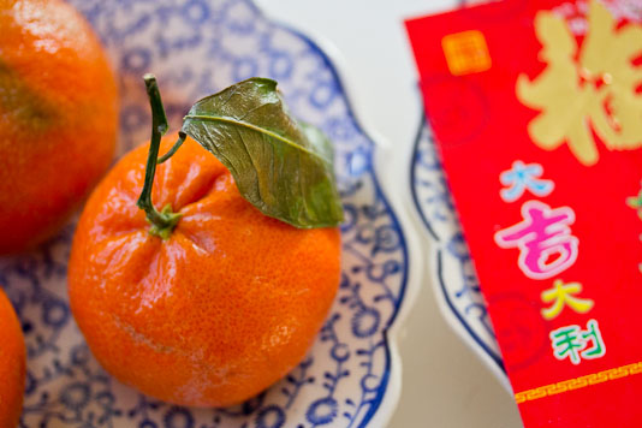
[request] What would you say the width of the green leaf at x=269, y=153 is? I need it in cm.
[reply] My estimate is 2.0 cm.
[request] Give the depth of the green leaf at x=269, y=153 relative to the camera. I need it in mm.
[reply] About 224 mm from the camera.
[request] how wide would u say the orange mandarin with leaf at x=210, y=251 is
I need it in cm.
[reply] It measures about 6.2 cm.
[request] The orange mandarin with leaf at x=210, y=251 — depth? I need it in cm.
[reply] Depth: 22.4 cm.
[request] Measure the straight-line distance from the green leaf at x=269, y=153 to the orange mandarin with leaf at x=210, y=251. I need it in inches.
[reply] Just about 1.0 in.
